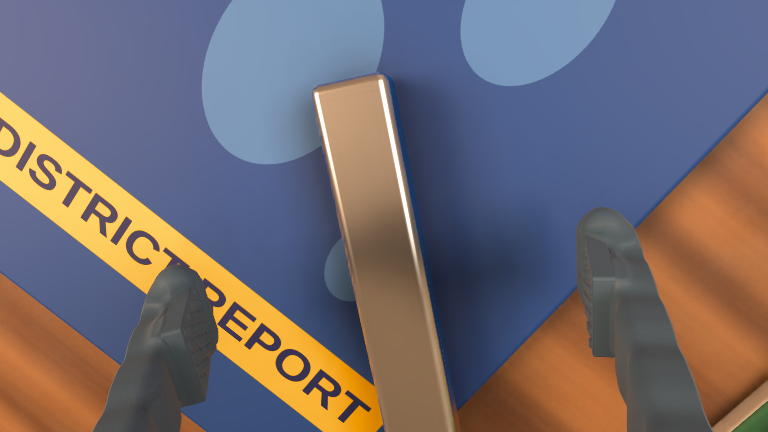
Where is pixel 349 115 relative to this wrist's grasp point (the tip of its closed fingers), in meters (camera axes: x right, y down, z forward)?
(-0.013, -0.055, -0.003)

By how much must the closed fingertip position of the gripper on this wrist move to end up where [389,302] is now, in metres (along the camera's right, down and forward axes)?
(0.000, 0.010, 0.009)

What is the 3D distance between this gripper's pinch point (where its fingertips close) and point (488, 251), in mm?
47

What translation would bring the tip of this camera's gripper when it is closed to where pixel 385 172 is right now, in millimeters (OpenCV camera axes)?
(-1, -36, -1)

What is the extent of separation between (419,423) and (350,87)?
0.414 ft

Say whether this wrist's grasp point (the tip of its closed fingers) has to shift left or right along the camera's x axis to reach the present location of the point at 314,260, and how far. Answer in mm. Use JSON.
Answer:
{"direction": "left", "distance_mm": 30}

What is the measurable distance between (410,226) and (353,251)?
0.022 meters

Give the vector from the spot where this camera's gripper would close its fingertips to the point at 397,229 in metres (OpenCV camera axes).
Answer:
(0.003, -0.016, 0.003)

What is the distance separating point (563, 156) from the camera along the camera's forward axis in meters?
0.190

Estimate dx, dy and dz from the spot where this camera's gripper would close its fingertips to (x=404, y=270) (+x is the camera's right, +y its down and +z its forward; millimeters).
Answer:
(6, -2, 6)

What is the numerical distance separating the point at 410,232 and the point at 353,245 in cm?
2.1

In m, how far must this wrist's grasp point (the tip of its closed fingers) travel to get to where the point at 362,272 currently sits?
0.012

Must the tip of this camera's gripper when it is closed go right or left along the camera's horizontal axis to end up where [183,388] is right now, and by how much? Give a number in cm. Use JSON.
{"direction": "left", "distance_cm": 5.9}

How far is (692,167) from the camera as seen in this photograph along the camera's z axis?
18.5cm

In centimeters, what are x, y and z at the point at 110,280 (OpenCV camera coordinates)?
(-12.1, 2.8, 22.4)

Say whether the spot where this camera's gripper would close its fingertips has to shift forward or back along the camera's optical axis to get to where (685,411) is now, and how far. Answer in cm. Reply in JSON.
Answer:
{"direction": "back", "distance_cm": 8.6}

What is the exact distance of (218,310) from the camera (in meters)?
0.220

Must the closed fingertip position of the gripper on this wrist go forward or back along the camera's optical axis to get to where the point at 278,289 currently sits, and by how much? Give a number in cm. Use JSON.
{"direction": "forward", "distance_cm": 3.9}

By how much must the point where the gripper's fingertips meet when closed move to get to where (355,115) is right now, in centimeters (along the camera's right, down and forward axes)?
(-1.1, -5.5, -0.3)

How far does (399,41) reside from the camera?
188 mm
